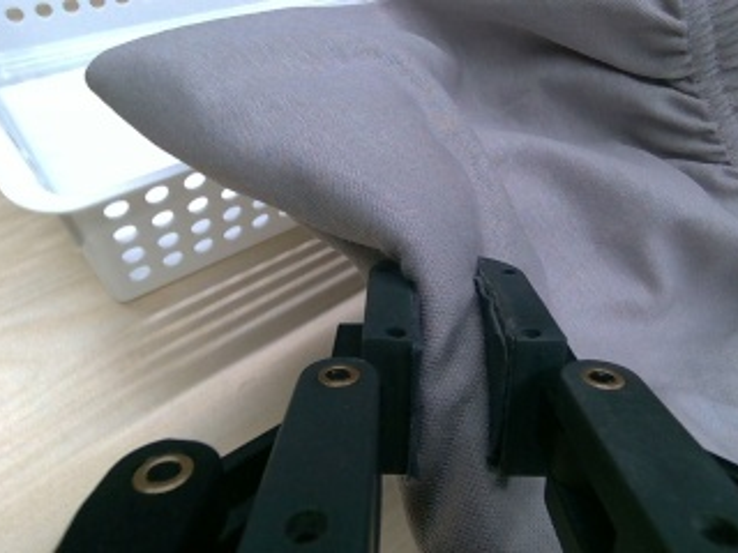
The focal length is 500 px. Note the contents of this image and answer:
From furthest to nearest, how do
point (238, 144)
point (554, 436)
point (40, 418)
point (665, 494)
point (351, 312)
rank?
point (351, 312)
point (40, 418)
point (238, 144)
point (554, 436)
point (665, 494)

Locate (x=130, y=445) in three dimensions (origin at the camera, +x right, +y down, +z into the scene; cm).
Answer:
(-9.7, 6.9, 20.9)

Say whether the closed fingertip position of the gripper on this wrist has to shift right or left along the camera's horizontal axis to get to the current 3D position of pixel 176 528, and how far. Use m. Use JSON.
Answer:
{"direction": "left", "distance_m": 0.037}

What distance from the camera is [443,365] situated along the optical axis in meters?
0.090

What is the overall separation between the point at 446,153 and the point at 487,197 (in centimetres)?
1.5

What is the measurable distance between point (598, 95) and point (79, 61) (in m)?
0.304

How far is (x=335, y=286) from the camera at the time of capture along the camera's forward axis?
267 mm

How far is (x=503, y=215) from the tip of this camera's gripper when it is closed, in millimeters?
28

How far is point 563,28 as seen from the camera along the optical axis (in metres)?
0.167

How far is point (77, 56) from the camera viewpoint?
1.040 ft

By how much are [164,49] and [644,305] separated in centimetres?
16.0

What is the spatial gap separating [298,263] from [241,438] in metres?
0.094

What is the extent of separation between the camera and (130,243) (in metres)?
0.202

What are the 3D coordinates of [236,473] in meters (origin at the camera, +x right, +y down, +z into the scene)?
(-0.017, 0.026, 0.067)

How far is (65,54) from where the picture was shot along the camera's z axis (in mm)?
315

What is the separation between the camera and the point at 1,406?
0.209 m

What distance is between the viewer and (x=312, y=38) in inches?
5.42

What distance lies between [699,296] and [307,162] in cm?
14.4

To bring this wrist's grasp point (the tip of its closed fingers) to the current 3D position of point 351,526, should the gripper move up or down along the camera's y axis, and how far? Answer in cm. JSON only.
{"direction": "down", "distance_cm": 1.8}

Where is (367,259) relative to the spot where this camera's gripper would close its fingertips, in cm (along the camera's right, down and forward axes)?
(-1.8, -1.0, 0.5)

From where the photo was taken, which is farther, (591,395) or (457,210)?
(457,210)

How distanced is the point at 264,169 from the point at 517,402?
67 mm

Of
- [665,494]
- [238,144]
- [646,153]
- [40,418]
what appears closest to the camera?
[665,494]

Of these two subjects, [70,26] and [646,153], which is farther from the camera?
[70,26]

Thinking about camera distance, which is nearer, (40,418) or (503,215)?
(503,215)

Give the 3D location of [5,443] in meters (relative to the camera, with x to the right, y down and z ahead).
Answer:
(-0.141, 0.065, 0.202)

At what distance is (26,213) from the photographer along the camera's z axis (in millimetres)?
257
